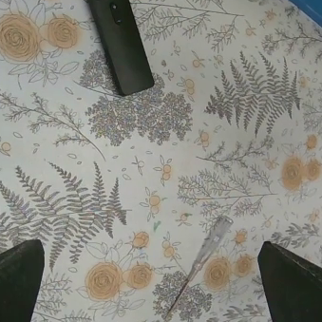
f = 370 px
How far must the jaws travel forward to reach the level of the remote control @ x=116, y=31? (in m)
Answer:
0.262 meters
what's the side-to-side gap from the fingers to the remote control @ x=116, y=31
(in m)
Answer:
left: 0.036 meters
